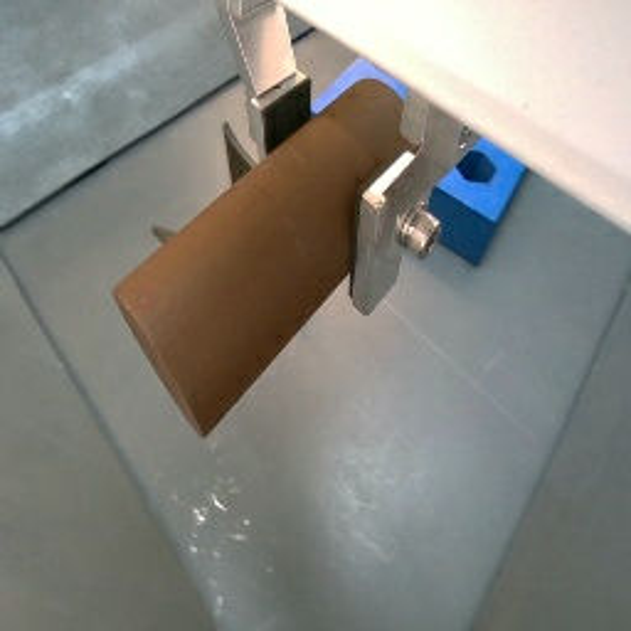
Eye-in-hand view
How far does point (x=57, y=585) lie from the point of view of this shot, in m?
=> 0.220 meters
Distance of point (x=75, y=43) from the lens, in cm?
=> 45.9 centimeters
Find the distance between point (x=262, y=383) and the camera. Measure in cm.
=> 34.4 centimeters
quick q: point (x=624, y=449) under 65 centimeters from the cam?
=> yes
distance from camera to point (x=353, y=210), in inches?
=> 4.5 inches
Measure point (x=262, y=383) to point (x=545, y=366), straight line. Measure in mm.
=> 260 millimeters
